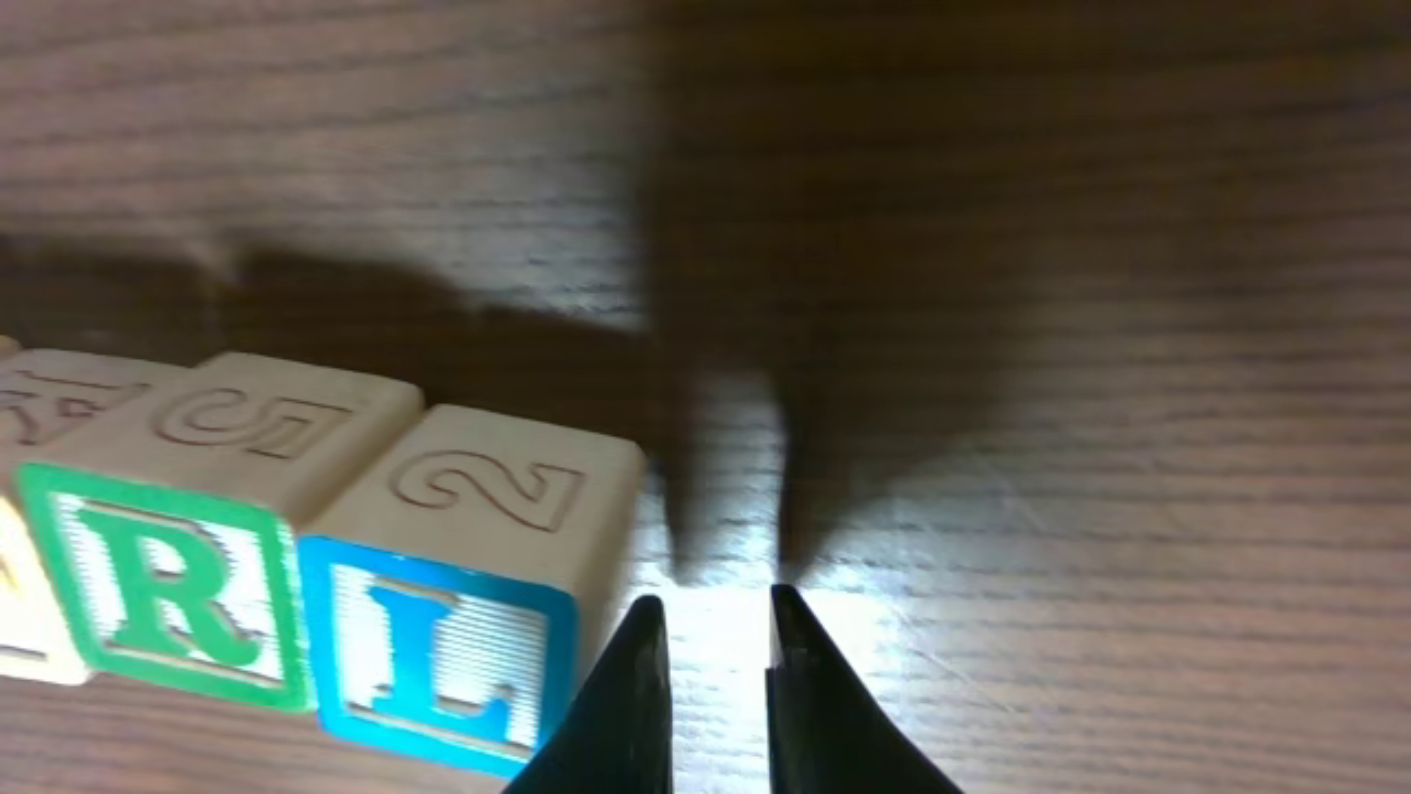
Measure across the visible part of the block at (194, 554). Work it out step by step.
True size ≈ 4.2 cm
Endpoints: (165, 685), (239, 354)
Size in pixels = √((239 - 165)² + (685 - 354)²) = 339 px
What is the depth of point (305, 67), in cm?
8.2
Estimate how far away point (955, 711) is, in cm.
10.8
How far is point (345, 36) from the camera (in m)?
0.080
